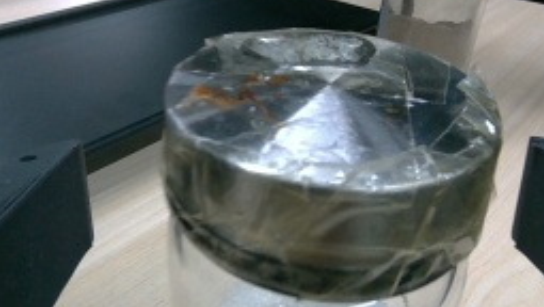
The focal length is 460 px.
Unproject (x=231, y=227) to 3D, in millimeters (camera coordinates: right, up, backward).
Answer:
(-6, -10, -66)

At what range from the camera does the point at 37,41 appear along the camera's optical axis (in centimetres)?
33.4

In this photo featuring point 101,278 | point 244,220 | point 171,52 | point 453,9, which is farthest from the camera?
point 171,52

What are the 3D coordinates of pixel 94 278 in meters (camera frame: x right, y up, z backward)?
(-0.067, -0.047, -0.177)

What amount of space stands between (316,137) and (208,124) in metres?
0.016

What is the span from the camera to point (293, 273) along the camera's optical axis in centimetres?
6.6

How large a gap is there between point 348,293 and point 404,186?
0.018 m

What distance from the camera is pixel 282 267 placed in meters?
0.066

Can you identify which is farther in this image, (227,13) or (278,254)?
(227,13)

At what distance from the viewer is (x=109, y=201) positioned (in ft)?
0.692

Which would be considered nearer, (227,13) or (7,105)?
(7,105)

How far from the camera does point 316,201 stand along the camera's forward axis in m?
0.059

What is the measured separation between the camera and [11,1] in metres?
0.440

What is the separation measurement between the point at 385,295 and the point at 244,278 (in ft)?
0.067

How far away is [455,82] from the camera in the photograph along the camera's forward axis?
0.082m

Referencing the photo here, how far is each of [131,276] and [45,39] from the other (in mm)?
235

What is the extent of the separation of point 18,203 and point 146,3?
37.0cm

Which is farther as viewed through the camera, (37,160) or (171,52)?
(171,52)

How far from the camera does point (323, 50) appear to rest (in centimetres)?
9.2

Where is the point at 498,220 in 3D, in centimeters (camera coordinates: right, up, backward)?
(9.9, -2.9, -20.7)

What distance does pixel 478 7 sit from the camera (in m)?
0.254

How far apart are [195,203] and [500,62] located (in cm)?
34.1

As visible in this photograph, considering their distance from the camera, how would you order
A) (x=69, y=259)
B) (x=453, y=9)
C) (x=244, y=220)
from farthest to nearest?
1. (x=453, y=9)
2. (x=69, y=259)
3. (x=244, y=220)
